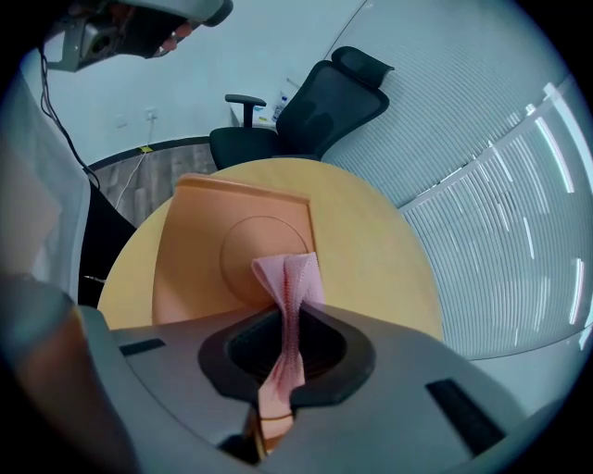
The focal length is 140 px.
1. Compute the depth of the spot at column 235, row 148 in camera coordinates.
Around 25.2 in
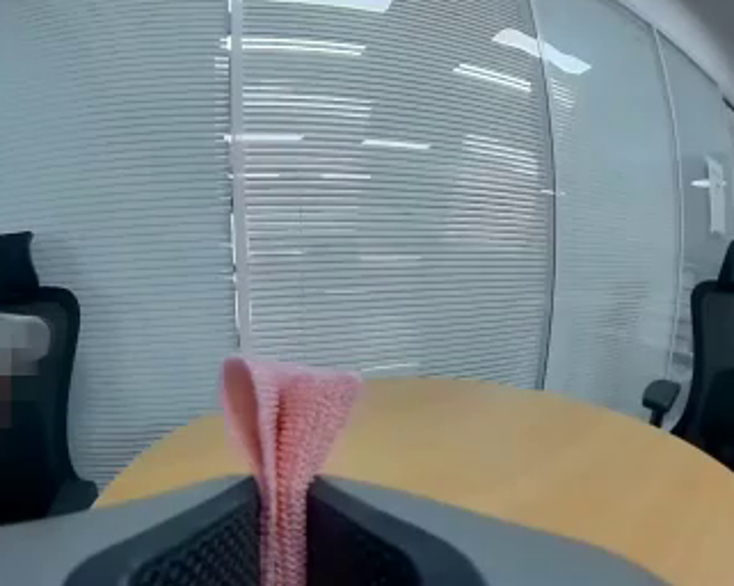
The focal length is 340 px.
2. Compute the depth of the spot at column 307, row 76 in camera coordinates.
Around 34.7 in
